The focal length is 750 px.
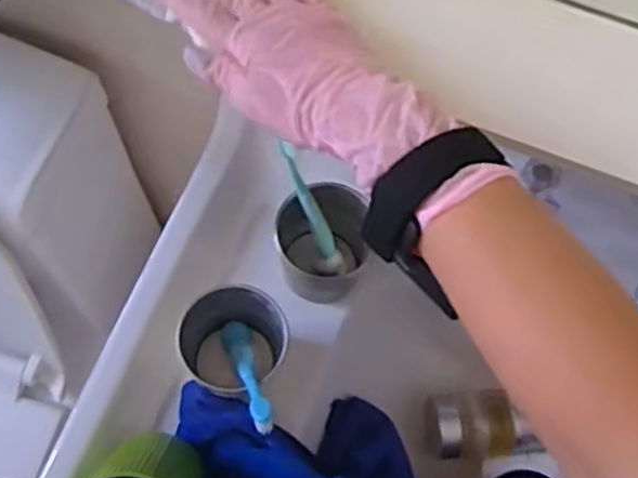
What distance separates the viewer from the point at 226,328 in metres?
0.58

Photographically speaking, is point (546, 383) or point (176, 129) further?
point (176, 129)

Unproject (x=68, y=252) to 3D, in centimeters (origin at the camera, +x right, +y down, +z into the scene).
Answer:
(-25.9, 1.4, 78.1)

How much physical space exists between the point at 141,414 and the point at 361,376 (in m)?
0.19

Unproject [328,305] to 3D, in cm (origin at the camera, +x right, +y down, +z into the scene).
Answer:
(0.8, 5.5, 62.1)

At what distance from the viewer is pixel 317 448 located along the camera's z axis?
601mm

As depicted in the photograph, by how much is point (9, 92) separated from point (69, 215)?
0.13 meters

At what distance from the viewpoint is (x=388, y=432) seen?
622 millimetres

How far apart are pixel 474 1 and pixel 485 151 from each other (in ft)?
0.60

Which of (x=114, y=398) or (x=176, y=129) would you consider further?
(x=176, y=129)

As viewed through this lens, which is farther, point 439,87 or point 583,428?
point 439,87

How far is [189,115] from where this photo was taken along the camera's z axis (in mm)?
850

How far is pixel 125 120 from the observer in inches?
32.84

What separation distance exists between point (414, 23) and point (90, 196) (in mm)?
426

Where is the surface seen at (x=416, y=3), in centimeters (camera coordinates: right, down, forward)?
(6.1, -14.8, 48.2)

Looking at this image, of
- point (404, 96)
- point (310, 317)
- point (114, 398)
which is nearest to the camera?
point (404, 96)

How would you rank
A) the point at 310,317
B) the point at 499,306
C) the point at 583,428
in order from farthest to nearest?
the point at 310,317 → the point at 499,306 → the point at 583,428

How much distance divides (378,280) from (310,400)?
0.11 metres

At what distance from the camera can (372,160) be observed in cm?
34.3

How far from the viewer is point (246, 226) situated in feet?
2.04

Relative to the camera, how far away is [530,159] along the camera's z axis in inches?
20.27

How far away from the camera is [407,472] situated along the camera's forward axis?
0.61 meters

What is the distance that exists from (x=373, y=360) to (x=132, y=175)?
36.0cm
